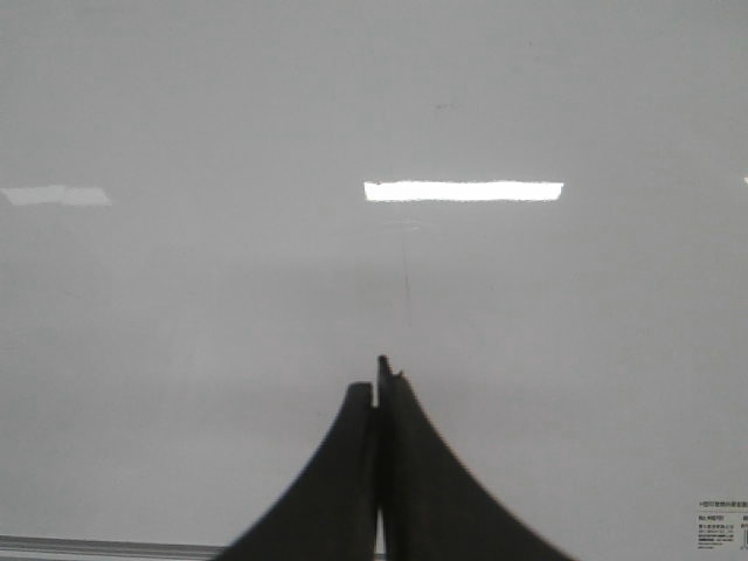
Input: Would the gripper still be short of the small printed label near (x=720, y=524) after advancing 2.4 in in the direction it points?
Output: Yes.
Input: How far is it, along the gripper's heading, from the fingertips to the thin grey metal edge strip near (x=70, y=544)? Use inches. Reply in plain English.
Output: 6.4 in in the pointing direction.
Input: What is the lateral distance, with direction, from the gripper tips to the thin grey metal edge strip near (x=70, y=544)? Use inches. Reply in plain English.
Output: Estimate: 7.1 in to the left.
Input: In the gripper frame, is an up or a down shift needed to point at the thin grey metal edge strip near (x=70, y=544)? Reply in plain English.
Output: Shift down.
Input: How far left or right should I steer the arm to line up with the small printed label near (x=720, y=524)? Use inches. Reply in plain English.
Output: 7.2 in to the right, more or less.
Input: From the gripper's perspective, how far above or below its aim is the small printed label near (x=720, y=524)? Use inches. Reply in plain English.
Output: Target offset 6.5 in down.
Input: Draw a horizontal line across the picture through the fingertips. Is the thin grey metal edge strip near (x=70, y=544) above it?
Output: No.
